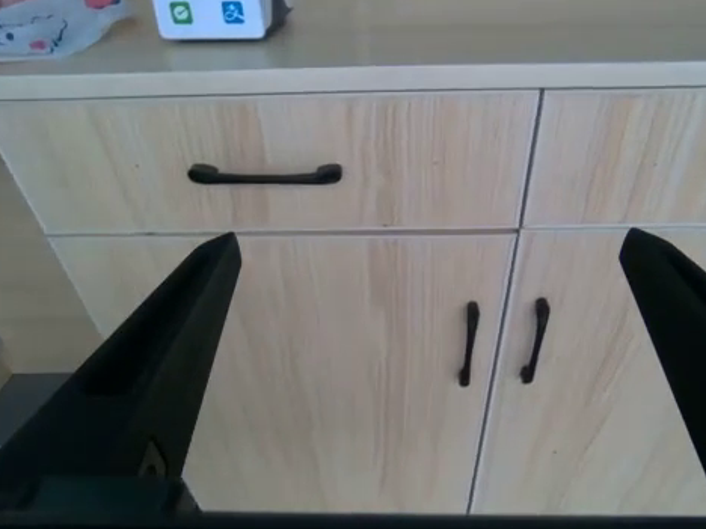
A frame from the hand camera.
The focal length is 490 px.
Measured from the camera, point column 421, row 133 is 44.0 centimeters away.
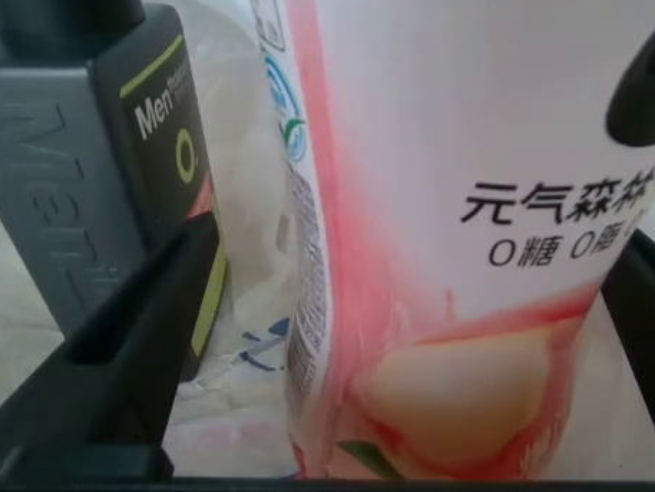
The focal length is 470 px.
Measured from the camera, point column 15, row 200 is 10.8 centimeters away.
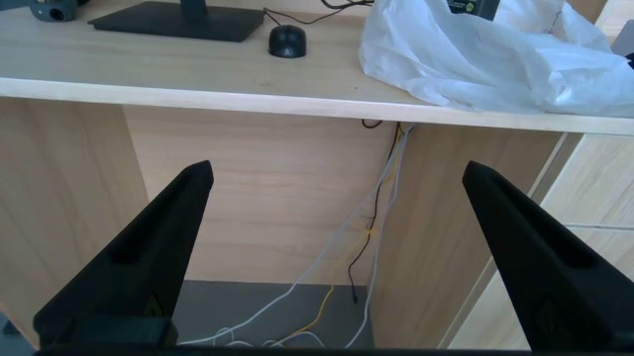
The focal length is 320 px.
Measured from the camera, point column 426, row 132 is 73.0 centimeters away.
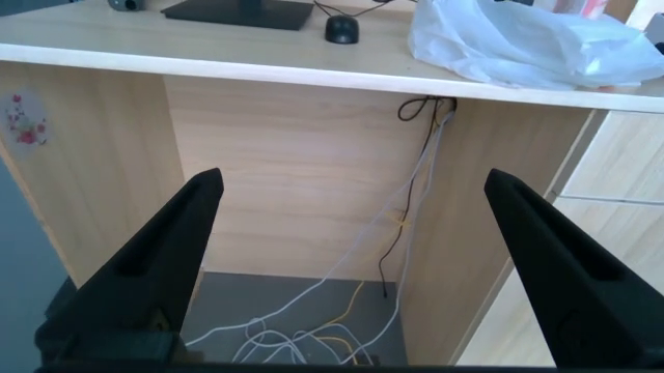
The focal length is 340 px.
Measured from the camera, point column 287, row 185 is 103.8 centimeters away.
